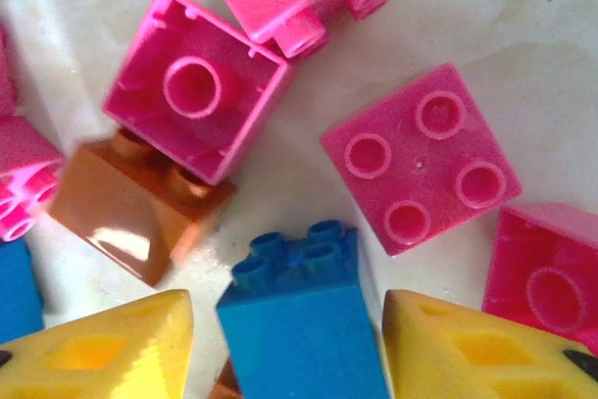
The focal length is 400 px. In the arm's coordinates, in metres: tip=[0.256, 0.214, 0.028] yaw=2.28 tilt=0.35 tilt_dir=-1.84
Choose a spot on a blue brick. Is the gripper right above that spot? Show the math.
Blue brick: pixel (301, 317)
Where the gripper would land: (288, 310)
Offset right in the picture ≈ 0.005 m
Offset up in the picture ≈ 0.004 m
Picture right, in the arm's axes = (cos(yaw), sin(yaw)) = (cos(2.28), sin(2.28)) = (-0.651, 0.759)
Picture up, in the arm's axes = (-sin(yaw), cos(yaw)) = (-0.759, -0.651)
Move = offset right × picture right + offset up × picture up = 0.005 × (-0.651, 0.759) + 0.004 × (-0.759, -0.651) = (-0.006, 0.001) m
Target = tip + move = (0.256, 0.214) + (-0.006, 0.001) = (0.250, 0.215) m
Length of the move = √((-0.006)² + 0.001²) = 0.006 m
Lined up (within 0.02 m)? 0.006 < 0.02, so yes
